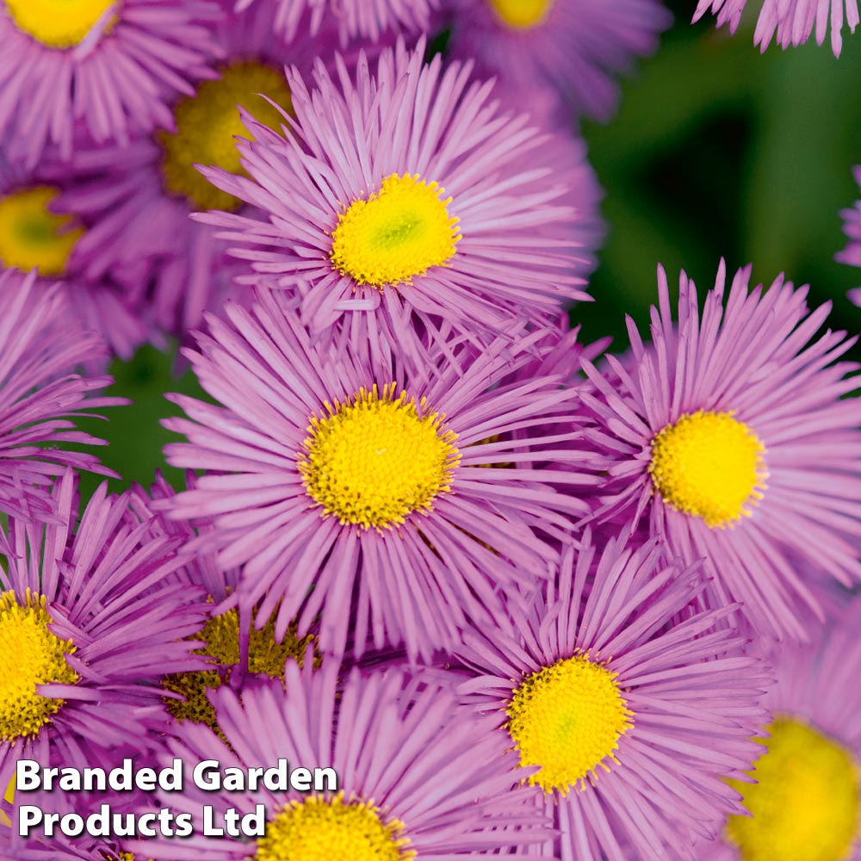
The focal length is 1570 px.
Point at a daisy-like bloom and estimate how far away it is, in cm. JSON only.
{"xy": [374, 474], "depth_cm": 15.5}
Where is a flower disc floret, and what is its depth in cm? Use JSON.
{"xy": [378, 457], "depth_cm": 15.6}
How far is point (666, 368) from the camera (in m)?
0.163
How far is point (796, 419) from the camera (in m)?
0.173
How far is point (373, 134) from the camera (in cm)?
16.3
